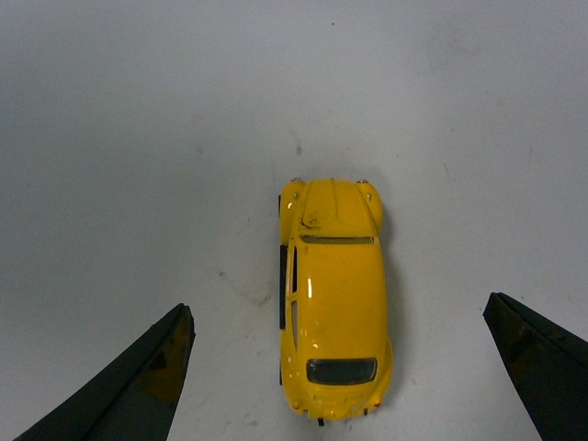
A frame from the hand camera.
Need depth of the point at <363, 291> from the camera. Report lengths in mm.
137 millimeters
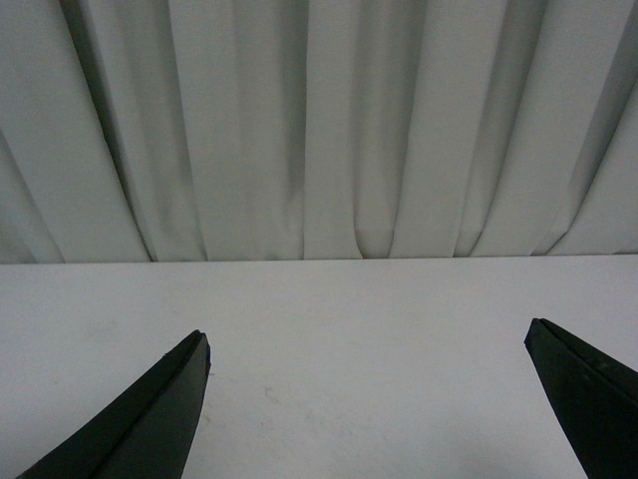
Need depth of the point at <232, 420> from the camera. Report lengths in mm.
372 millimeters
